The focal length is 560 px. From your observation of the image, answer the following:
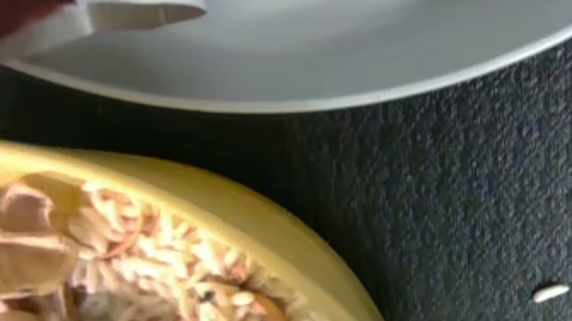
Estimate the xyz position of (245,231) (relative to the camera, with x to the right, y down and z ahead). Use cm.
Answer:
(-0.6, 1.1, 8.6)

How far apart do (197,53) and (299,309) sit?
0.044 meters

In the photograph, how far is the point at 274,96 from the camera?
0.285 ft

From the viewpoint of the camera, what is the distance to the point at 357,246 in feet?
0.346

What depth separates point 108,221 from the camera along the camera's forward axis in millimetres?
95

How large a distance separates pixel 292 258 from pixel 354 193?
0.071 feet

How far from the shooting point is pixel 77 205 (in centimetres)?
9.6

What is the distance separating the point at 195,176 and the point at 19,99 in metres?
0.037

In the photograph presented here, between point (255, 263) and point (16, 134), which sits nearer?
point (255, 263)

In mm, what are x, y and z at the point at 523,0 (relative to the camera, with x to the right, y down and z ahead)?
(36, -25, 82)

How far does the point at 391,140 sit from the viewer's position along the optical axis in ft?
0.327

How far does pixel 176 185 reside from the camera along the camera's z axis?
0.092m

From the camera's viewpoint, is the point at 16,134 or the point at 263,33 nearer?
the point at 263,33

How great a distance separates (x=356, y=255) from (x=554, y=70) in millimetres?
50

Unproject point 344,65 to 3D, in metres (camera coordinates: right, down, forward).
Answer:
(0.009, -0.014, 0.086)

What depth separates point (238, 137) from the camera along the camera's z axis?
0.346ft

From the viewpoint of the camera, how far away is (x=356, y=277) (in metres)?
0.106

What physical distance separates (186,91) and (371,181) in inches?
1.42

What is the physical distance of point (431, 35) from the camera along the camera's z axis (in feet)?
0.279
